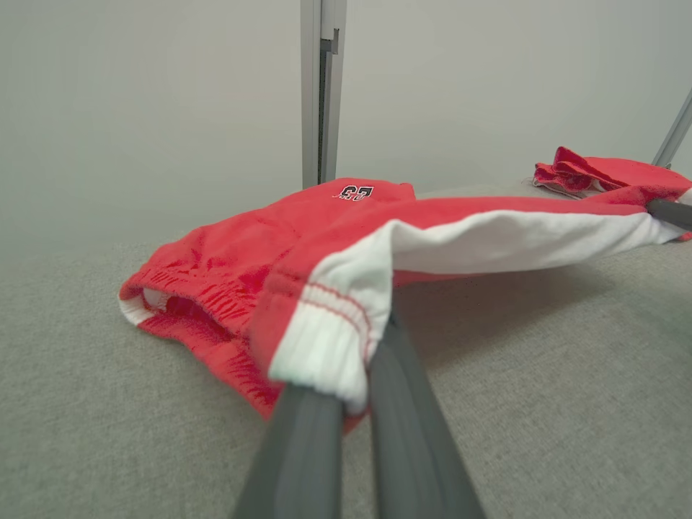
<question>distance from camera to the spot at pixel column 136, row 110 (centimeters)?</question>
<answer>48.5 centimeters from the camera.</answer>
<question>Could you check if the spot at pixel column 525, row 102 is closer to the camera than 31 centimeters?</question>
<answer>no</answer>
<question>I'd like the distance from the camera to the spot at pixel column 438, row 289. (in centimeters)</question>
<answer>It's about 24.7 centimeters away.</answer>
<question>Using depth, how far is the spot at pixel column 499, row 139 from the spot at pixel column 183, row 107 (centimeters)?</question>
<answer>Roughly 62.3 centimeters.</answer>
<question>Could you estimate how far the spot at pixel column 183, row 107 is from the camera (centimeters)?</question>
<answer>The spot at pixel column 183, row 107 sits about 50.3 centimeters away.</answer>
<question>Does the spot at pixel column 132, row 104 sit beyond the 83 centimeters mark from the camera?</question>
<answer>no</answer>
